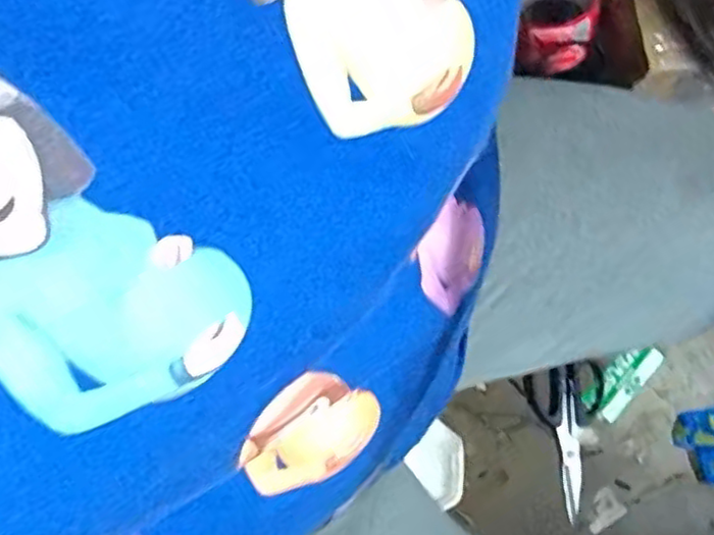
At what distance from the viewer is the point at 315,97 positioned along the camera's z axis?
0.596ft

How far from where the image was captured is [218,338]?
173mm

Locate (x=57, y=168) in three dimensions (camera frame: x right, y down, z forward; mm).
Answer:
(-60, -20, 152)

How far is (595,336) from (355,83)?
29.9 cm

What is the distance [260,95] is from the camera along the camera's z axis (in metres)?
0.174

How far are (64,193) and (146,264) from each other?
0.022m

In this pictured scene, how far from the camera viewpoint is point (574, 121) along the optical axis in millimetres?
411

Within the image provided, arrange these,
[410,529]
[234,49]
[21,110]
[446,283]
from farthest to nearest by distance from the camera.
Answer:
[410,529]
[446,283]
[234,49]
[21,110]

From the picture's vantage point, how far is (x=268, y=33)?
0.171 metres

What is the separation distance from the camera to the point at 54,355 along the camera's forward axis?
0.498 feet

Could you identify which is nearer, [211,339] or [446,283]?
[211,339]

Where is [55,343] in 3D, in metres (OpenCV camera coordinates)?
(-0.061, 0.016, 0.152)

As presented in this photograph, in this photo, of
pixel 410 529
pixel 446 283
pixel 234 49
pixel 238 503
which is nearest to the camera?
pixel 234 49

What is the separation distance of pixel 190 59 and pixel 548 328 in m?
0.323

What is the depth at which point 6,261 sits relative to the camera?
0.482 feet

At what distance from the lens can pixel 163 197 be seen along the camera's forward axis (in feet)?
0.540

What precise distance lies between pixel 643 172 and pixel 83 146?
0.337 m

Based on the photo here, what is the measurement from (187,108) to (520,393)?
0.654 m

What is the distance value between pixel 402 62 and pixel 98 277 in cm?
9.5

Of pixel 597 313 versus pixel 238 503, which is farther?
pixel 597 313

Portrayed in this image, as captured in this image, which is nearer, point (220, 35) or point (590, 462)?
point (220, 35)

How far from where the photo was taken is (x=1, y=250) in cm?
14.6

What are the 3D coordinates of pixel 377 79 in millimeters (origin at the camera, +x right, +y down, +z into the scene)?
(6, -50, 187)
